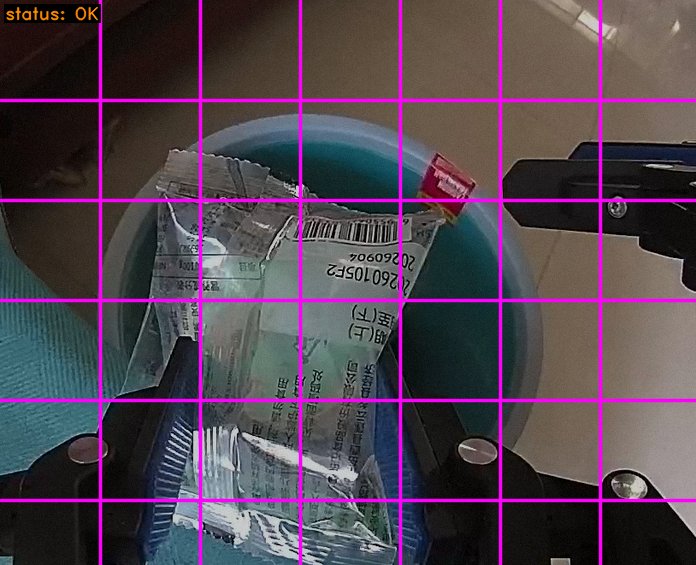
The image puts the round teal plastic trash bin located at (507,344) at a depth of 29.4 cm.
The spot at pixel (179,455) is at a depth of 8.9 cm.
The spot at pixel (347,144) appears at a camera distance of 30.4 cm.
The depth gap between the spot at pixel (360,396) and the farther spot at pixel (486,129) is 82.4 cm.
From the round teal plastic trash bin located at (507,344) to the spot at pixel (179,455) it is 23.9 cm.
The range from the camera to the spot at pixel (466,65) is 99.7 cm.
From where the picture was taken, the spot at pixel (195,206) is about 12.6 cm away.
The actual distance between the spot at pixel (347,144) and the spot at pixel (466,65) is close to 81.8 cm.
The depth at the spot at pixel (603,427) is 75.9 cm.
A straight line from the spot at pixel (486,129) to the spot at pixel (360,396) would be 91.5 cm long.
